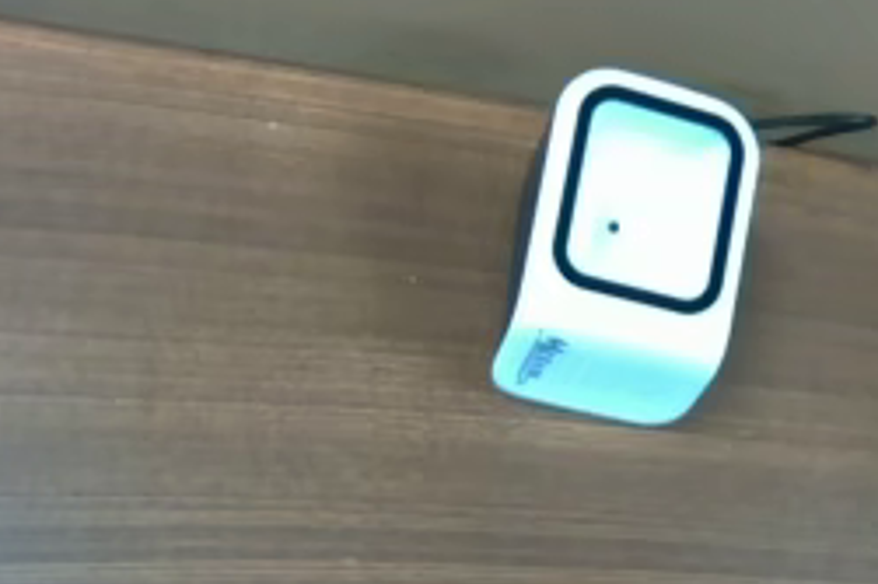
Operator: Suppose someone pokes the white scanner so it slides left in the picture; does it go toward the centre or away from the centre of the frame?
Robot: Toward the centre
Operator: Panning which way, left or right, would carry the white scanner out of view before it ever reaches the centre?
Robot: Left
